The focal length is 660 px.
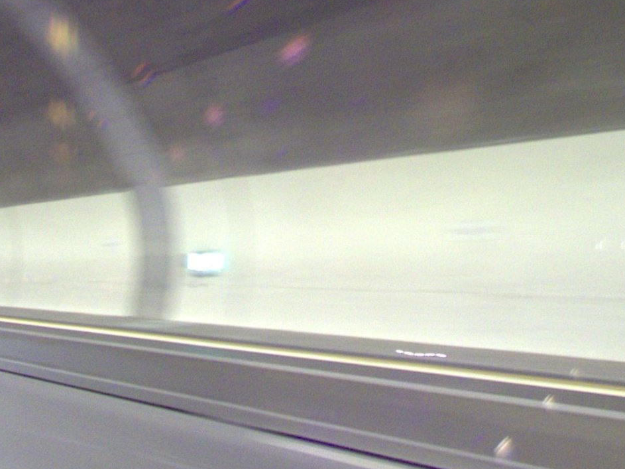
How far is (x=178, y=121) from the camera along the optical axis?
13585 millimetres

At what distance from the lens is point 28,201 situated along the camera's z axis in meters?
19.1

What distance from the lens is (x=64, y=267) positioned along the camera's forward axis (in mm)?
18203

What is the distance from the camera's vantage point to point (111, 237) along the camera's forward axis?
658 inches

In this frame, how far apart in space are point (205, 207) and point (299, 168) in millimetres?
2917

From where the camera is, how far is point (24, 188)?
1886 centimetres

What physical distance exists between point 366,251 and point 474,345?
8.70 feet

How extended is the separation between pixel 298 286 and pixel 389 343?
9.08ft

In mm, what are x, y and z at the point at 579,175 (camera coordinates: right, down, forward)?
(3679, -788, 9179)

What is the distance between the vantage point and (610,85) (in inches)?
339

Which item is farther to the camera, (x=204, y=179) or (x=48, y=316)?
(x=48, y=316)

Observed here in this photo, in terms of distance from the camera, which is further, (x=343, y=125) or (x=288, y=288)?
(x=288, y=288)

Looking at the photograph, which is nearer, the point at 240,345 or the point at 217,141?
the point at 240,345

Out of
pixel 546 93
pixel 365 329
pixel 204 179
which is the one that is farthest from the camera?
pixel 204 179

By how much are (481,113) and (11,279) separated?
16010 millimetres

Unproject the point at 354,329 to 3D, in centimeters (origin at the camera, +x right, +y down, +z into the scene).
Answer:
(74, 160, 1145)

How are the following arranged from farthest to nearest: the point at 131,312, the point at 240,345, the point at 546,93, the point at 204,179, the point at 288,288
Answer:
the point at 131,312 → the point at 204,179 → the point at 288,288 → the point at 240,345 → the point at 546,93

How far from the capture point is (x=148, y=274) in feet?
51.2

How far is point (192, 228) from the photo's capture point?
1462 cm

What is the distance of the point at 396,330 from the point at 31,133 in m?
11.4

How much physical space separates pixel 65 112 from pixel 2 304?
7499 millimetres

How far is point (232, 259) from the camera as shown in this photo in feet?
45.3

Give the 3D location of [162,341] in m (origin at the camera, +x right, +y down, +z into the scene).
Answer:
(-2.56, 1.78, 11.19)
